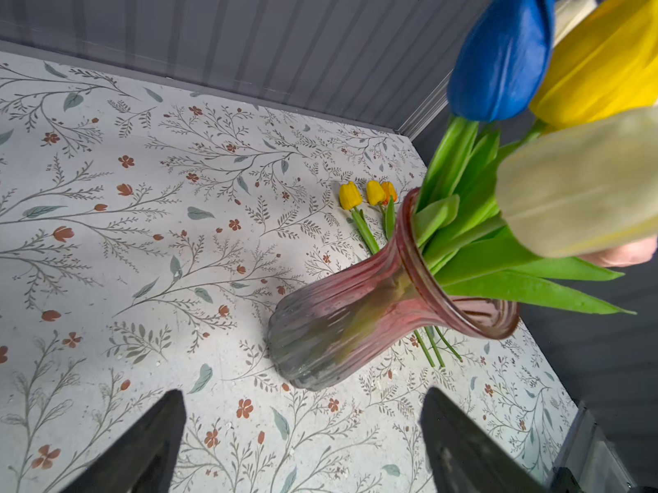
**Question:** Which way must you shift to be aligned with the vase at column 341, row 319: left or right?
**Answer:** To line up with the vase at column 341, row 319, the gripper must shift right.

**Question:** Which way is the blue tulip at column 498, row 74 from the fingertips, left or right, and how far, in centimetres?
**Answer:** The left-right offset of the blue tulip at column 498, row 74 with respect to the end effector is 7.2 cm to the right.

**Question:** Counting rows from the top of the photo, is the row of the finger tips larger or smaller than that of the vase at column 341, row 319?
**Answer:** The row number is larger for the finger tips.

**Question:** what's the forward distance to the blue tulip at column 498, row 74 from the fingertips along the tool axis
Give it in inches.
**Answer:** The axial distance from the jaws to the blue tulip at column 498, row 74 is 2.1 in.

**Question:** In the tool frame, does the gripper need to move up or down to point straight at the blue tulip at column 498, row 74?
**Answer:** In the end effector's frame, the vertical direction toward the blue tulip at column 498, row 74 is up.

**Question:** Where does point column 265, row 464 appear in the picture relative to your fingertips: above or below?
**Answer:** In the picture, point column 265, row 464 is below the fingertips.

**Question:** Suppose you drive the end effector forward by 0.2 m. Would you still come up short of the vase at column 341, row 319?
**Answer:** no

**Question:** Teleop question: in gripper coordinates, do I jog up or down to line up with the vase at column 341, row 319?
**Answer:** For pointing at the vase at column 341, row 319, the required vertical shift in the gripper's own frame is down.

